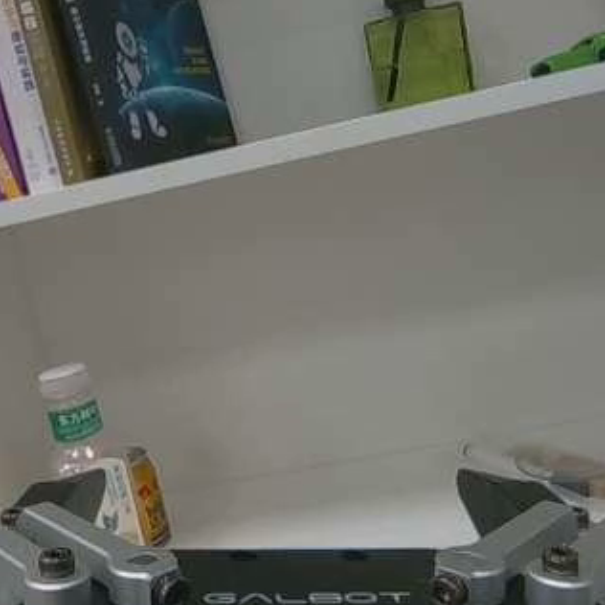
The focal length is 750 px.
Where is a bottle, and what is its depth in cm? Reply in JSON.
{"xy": [418, 46], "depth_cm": 67.8}
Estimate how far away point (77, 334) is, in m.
0.804
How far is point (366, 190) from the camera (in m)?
0.743
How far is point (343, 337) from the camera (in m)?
0.777
